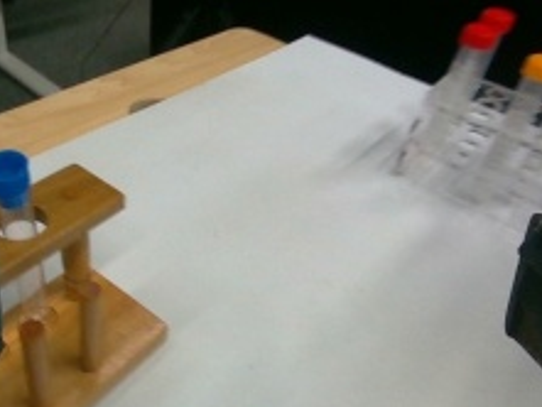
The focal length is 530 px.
1. Tell me how far into the scene the spot at pixel 469,246 sits, measured from the camera. Answer in millimeters.
404 mm.
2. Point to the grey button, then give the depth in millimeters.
No grey button in this image.
3. what is distance of the spot at pixel 175,153 to the camera
Answer in millimeters.
422 mm.
4. Tell me how far into the scene the blue-capped tubes sits, measured from the camera. Answer in millimeters.
184 mm.
